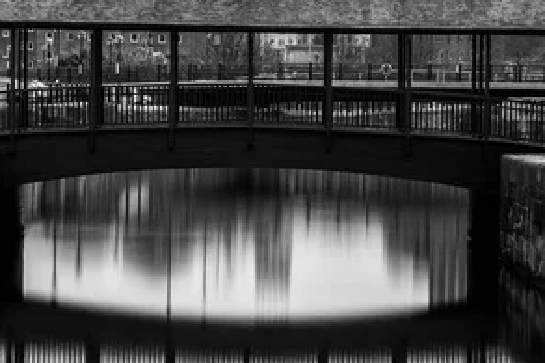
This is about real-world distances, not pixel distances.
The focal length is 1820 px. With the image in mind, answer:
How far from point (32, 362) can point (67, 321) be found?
185 inches

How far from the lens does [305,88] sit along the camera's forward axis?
42.4 meters

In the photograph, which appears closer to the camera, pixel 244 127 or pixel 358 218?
pixel 244 127

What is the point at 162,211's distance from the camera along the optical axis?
61.2 m

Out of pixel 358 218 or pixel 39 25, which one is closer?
pixel 39 25

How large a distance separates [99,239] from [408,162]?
38.4ft

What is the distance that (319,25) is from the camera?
43.1 metres

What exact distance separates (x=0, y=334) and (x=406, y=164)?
12261 mm

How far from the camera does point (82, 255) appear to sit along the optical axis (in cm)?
4742

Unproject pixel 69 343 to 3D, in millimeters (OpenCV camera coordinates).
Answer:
(-3807, 3039, 34404)

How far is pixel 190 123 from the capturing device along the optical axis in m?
43.0

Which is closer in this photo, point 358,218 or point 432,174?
point 432,174

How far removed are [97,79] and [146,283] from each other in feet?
16.6

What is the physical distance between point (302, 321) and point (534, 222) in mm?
5739

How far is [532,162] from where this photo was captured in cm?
3944

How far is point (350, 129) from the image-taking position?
4289cm

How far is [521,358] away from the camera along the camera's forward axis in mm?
32176

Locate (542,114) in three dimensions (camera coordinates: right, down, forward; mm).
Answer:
(6429, -1595, 43307)

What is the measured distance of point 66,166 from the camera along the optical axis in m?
43.4

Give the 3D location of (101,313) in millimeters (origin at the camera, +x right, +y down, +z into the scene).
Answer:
(-3568, 2754, 38176)

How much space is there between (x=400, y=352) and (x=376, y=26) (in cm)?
1157
